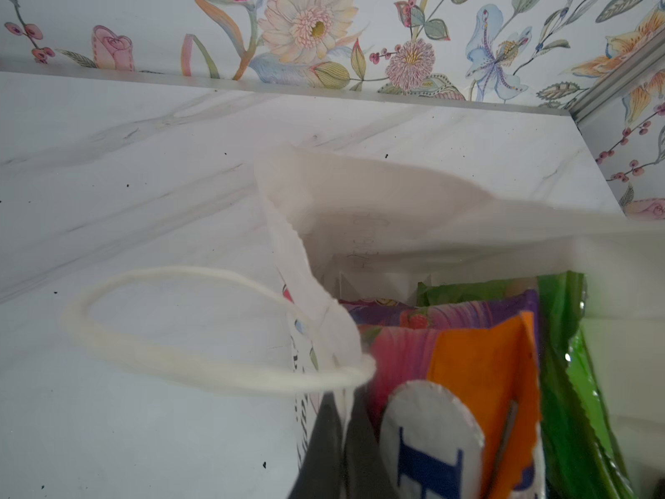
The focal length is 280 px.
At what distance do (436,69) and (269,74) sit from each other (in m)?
0.304

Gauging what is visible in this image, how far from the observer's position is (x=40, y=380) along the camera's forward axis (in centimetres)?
26.0

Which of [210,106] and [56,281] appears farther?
[210,106]

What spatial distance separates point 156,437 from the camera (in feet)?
0.865

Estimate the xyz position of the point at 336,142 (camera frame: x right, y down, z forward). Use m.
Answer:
(0.006, -0.156, 0.428)

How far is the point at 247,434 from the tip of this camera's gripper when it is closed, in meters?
0.235

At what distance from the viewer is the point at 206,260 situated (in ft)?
1.072

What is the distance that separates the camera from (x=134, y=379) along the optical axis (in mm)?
275

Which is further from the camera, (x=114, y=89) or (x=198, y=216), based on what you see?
(x=114, y=89)

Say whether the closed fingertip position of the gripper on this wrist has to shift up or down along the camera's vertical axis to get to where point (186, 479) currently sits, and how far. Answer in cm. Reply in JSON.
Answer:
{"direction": "down", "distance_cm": 14.2}

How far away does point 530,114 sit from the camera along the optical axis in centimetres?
57.0

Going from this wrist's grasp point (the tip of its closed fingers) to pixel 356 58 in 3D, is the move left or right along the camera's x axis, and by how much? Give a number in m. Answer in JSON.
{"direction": "right", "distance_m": 0.038}

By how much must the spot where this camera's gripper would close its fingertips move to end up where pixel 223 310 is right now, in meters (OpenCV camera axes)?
(-0.121, 0.013, 0.217)

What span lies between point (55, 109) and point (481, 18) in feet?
2.032

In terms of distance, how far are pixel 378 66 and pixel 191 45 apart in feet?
0.959

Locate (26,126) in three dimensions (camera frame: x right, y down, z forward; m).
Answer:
(-0.356, -0.134, 0.335)

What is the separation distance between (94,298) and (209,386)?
14.1 cm

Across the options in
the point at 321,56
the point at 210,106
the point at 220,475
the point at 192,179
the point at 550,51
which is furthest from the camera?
the point at 550,51

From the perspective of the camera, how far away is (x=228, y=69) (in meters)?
0.436

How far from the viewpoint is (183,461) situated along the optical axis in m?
0.262

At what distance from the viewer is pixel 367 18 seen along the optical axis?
40.7 cm

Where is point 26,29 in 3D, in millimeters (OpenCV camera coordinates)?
(-378, -254, 352)

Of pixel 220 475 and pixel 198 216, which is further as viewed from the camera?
pixel 198 216

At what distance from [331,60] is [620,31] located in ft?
1.793

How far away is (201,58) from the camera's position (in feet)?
1.364

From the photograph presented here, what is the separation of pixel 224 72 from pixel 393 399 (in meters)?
0.503

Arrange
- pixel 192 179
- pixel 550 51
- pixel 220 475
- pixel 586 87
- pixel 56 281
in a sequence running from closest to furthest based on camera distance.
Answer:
pixel 220 475, pixel 56 281, pixel 192 179, pixel 550 51, pixel 586 87
